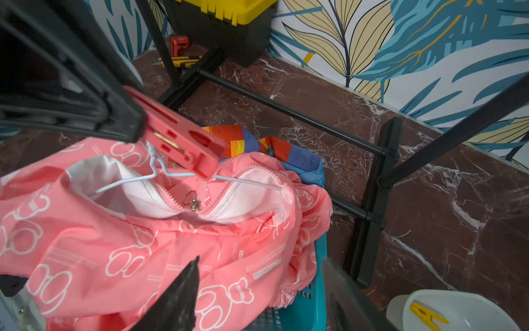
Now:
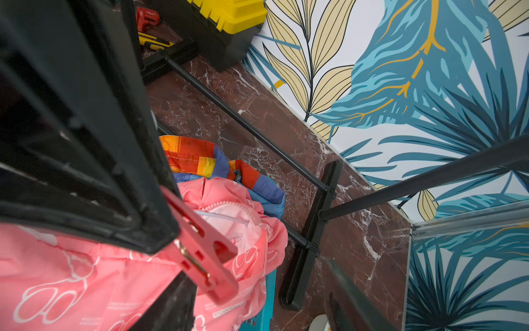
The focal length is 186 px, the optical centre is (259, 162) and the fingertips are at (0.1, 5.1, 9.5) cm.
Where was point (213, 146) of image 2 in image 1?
[241, 128]
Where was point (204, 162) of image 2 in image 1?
[235, 145]
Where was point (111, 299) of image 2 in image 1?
[168, 262]
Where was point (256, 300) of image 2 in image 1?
[303, 268]
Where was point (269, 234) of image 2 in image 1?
[308, 200]
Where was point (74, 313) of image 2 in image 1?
[142, 270]
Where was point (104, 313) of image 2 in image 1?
[164, 272]
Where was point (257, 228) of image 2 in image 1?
[290, 193]
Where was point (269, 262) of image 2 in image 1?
[313, 230]
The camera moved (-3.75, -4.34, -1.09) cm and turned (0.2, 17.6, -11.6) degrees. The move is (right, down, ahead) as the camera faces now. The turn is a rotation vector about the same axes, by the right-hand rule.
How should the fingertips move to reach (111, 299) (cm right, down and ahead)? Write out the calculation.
In image 1: (168, 262)
Lens distortion: small
Corrected for the turn = (168, 262) rotated by (-0.2, -17.6, 11.6) degrees = (55, 257)
Shift in x = 55 − 111 = -56 px
Pixels from centre = 55 − 259 = -204 px
Depth = (focal length × move right − pixels from centre × move ahead) / shift = (186 × (-3.75) − (-204) × (-1.09)) / (-56) = (-697.5 − 222.36) / (-56) = -919.86 / (-56) = 16.4 cm
Right of the camera ≈ -13.1 cm
Down from the camera ≈ 11.3 cm
Offset = (right, down, depth) − fingertips = (-13.1, 11.3, 16.4) − (0.1, 5.1, 9.5) = (-13.2, 6.2, 6.9) cm
Between the fingers? no
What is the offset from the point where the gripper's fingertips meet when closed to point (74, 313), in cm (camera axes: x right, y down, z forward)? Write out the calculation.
In image 1: (142, 270)
Lens distortion: small
Corrected for the turn = (142, 270) rotated by (-0.2, -17.6, 11.6) degrees = (9, 266)
Shift in x = 9 − 74 = -65 px
Pixels from centre = 9 − 259 = -250 px
Depth = (focal length × move right − pixels from centre × move ahead) / shift = (186 × (-3.75) − (-250) × (-1.09)) / (-65) = (-697.5 − 272.5) / (-65) = -970 / (-65) = 14.9 cm
Right of the camera ≈ -14.9 cm
Down from the camera ≈ 11.3 cm
Offset = (right, down, depth) − fingertips = (-14.9, 11.3, 14.9) − (0.1, 5.1, 9.5) = (-15.0, 6.2, 5.4) cm
Between the fingers? no
